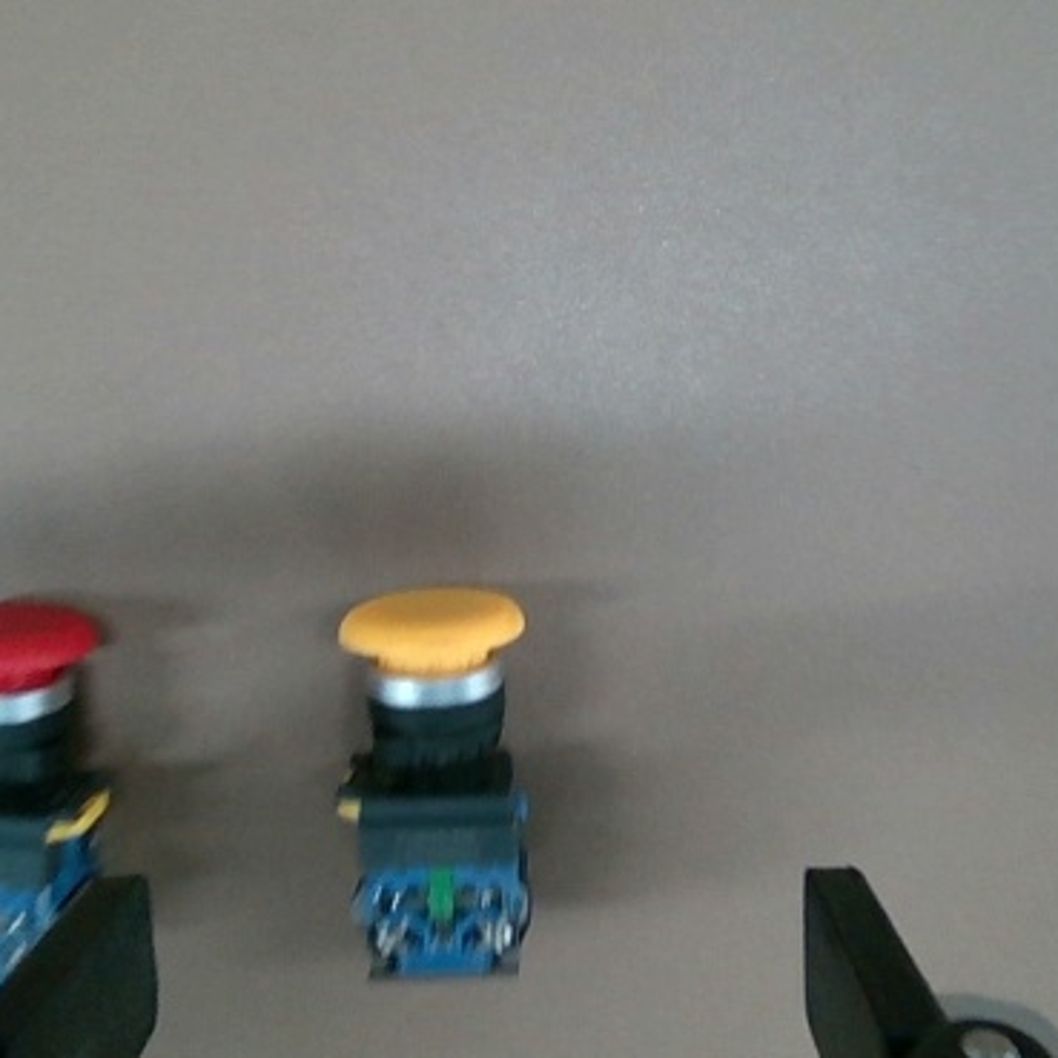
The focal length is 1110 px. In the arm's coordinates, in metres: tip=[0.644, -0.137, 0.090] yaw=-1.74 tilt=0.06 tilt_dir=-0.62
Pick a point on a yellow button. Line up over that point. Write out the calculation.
Yellow button: at (420, 635)
Where the gripper would land: (489, 743)
Offset right in the image ≈ -0.014 m
Offset up in the image ≈ 0.025 m
Image right, in the arm's axes = (cos(yaw), sin(yaw)) = (cos(-1.74), sin(-1.74)) = (-0.168, -0.986)
Image up, in the arm's axes = (-sin(yaw), cos(yaw)) = (0.986, -0.168)
Move = offset right * image right + offset up * image up = -0.014 * (-0.168, -0.986) + 0.025 * (0.986, -0.168) = (0.027, 0.010) m
Goal = tip + move = (0.644, -0.137) + (0.027, 0.010) = (0.671, -0.127) m
Distance to move = sqrt(0.027^2 + 0.010^2) = 0.029 m
Already lined up (within 0.02 m)? 0.029 >= 0.02, so no
